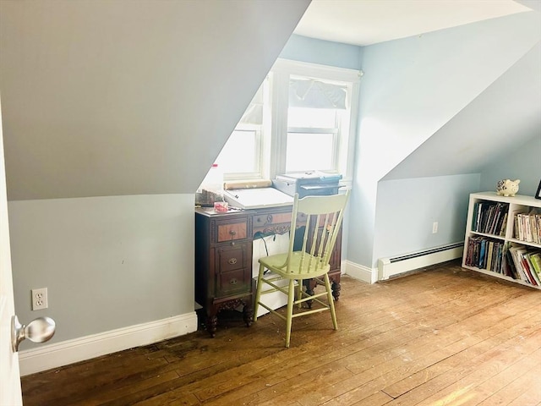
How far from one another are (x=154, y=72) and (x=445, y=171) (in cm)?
317

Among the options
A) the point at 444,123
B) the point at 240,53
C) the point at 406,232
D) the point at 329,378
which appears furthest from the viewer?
the point at 406,232

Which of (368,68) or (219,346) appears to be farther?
(368,68)

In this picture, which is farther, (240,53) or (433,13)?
(433,13)

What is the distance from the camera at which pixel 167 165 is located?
2.22 metres

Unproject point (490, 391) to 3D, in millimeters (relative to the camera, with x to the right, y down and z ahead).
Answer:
(1137, 971, 2152)

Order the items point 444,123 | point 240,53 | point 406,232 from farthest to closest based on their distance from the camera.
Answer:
point 406,232 > point 444,123 > point 240,53

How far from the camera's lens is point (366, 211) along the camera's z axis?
3.67 metres

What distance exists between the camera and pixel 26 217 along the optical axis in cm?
207

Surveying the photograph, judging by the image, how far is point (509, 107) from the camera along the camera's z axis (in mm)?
3234

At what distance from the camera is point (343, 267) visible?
3904mm

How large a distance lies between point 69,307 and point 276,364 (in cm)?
117

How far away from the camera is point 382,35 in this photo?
3.16m

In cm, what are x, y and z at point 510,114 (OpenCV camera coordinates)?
(193, -71, 336)

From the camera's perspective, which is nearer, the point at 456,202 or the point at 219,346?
the point at 219,346

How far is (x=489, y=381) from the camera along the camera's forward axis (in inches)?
88.3

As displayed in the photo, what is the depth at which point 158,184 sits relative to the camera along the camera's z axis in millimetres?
2342

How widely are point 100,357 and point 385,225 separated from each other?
8.20ft

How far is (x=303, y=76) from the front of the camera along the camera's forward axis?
330 centimetres

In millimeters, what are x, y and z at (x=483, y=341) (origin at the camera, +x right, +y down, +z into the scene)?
(1360, 884, 2666)

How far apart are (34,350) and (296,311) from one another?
5.38 feet

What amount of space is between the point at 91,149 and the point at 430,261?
133 inches

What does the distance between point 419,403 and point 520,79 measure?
2256mm
